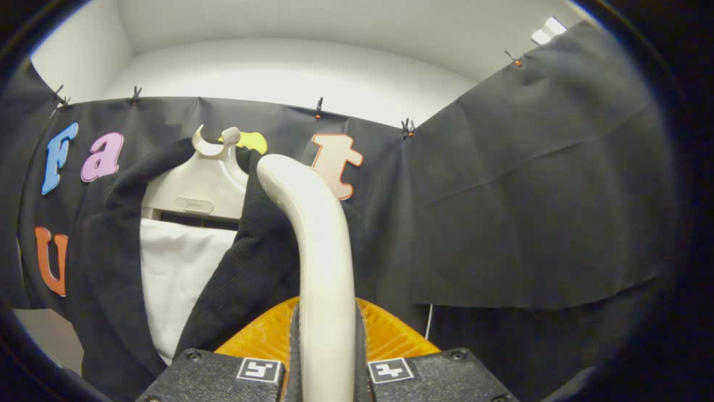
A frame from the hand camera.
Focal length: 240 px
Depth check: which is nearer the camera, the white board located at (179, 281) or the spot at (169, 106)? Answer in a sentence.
Between the white board located at (179, 281) and the spot at (169, 106), the one more in the foreground is the white board located at (179, 281).

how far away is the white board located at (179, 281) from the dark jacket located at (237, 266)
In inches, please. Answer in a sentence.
The distance of the dark jacket located at (237, 266) from the white board located at (179, 281) is about 2.7 inches.

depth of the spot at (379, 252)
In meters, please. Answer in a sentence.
The depth of the spot at (379, 252) is 0.781 meters.

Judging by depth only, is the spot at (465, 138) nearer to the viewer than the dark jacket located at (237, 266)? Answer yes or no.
No.

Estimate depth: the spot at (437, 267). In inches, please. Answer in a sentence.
The range from the camera to the spot at (437, 267) is 25.2 inches.

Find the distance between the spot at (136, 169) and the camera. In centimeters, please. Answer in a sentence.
The estimated depth of the spot at (136, 169) from the camera is 17.0 centimeters.

